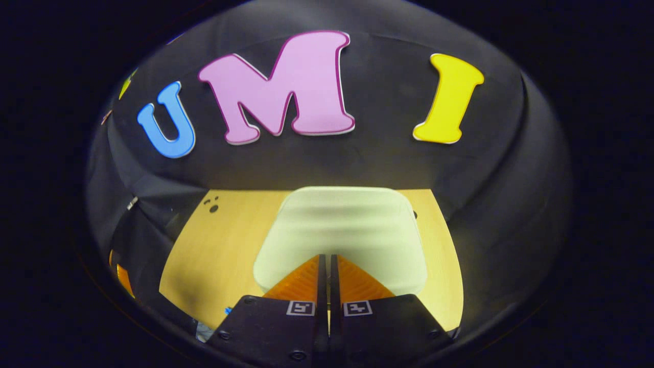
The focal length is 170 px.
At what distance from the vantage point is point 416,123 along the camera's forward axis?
12.70 inches

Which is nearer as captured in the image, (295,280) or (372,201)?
(295,280)

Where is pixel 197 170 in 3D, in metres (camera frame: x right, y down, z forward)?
(-0.533, -0.092, 0.527)

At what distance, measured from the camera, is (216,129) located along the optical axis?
35.5 centimetres

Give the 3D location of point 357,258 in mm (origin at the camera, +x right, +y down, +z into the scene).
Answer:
(35, 87, 169)

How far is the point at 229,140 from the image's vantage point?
394 millimetres

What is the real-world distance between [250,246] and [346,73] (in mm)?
615

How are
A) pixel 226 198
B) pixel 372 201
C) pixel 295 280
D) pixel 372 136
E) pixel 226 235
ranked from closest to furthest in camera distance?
1. pixel 295 280
2. pixel 372 201
3. pixel 372 136
4. pixel 226 235
5. pixel 226 198

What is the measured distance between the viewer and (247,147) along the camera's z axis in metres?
0.42

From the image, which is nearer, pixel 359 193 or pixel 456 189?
pixel 359 193

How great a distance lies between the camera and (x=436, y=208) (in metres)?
0.53

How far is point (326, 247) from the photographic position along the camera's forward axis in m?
0.18

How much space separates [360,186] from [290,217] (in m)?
0.40

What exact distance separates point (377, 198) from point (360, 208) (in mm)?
37

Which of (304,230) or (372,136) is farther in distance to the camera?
(372,136)

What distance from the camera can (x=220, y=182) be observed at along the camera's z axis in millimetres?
627

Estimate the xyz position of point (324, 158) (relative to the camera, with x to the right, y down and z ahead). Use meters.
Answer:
(-0.006, -0.104, 0.461)

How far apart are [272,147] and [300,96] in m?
0.19

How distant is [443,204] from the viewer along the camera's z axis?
24.04 inches

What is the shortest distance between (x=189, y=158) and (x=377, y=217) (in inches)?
25.83

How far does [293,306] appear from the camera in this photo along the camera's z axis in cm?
6.2

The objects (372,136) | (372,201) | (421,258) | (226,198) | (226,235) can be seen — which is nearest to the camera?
(421,258)

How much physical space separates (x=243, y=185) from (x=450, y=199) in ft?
2.94
